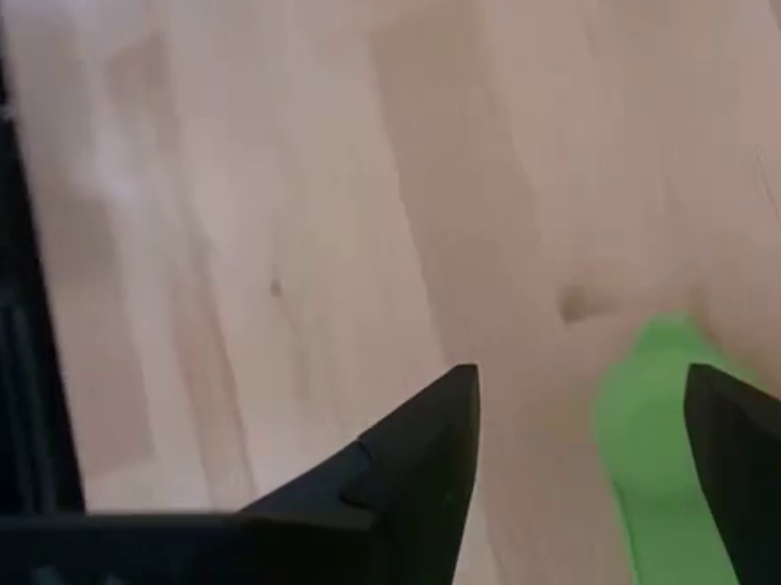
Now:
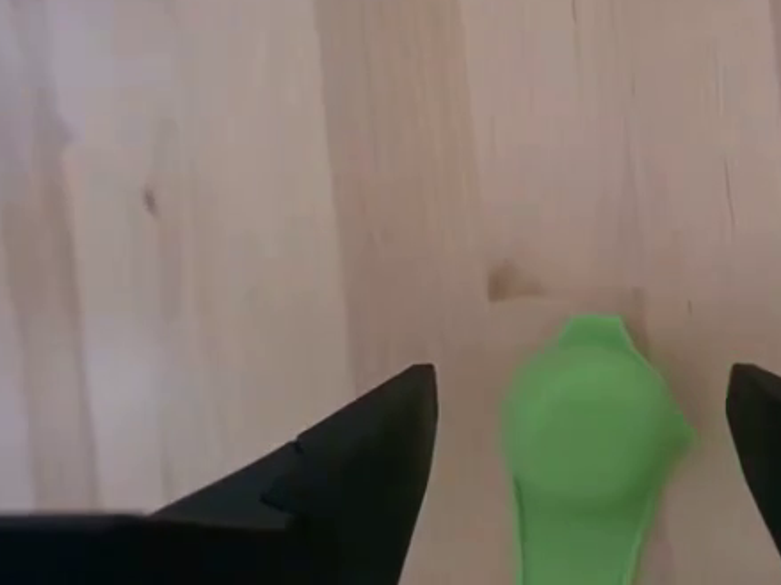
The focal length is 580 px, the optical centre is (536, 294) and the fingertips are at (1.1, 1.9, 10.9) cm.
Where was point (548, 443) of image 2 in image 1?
[636, 441]
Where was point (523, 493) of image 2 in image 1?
[624, 495]
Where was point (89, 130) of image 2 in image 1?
[225, 240]
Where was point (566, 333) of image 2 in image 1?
[641, 339]
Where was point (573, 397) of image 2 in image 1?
[652, 395]
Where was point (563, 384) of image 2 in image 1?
[640, 385]
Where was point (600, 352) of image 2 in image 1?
[675, 351]
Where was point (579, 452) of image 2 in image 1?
[665, 446]
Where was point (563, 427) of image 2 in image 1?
[647, 424]
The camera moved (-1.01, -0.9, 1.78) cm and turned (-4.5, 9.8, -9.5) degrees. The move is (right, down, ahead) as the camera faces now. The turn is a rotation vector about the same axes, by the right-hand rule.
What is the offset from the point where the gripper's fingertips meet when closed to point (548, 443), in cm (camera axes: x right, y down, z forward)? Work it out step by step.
Same point in image 1: (636, 441)
Lens distortion: small
Corrected for the turn = (636, 441) rotated by (4.5, -9.8, 9.5) degrees = (514, 398)
Parallax in y = 398 - 443 = -45 px
Pixels from centre = 398 - 294 = 104 px
Depth = (focal length · move down - pixels from centre · move ahead) / parallax = (580 · (-0.9) - 104 · 1.78) / (-45) = (-522 - 185.12) / (-45) = -707.12 / (-45) = 15.7 cm
Right of the camera = (x - centre x) · depth / focal length = (548 - 536) · 15.7 / 580 = 0.3 cm
Down from the camera = (y - centre y) · depth / focal length = (443 - 294) · 15.7 / 580 = 4.0 cm
Offset = (right, down, depth) - fingertips = (0.3, 4.0, 15.7) - (1.1, 1.9, 10.9) = (-0.8, 2.1, 4.8) cm
Between the fingers? no
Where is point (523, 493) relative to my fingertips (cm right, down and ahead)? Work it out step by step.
Same point in image 1: (624, 495)
Lens distortion: small
Corrected for the turn = (624, 495) rotated by (4.5, -9.8, 9.5) degrees = (494, 447)
Parallax in y = 447 - 493 = -46 px
Pixels from centre = 447 - 294 = 153 px
Depth = (focal length · move down - pixels from centre · move ahead) / parallax = (580 · (-0.9) - 153 · 1.78) / (-46) = (-522 - 272.34) / (-46) = -794.34 / (-46) = 17.3 cm
Right of the camera = (x - centre x) · depth / focal length = (523 - 536) · 17.3 / 580 = -0.4 cm
Down from the camera = (y - centre y) · depth / focal length = (493 - 294) · 17.3 / 580 = 5.9 cm
Offset = (right, down, depth) - fingertips = (-0.4, 5.9, 17.3) - (1.1, 1.9, 10.9) = (-1.5, 4.0, 6.4) cm
Between the fingers? no
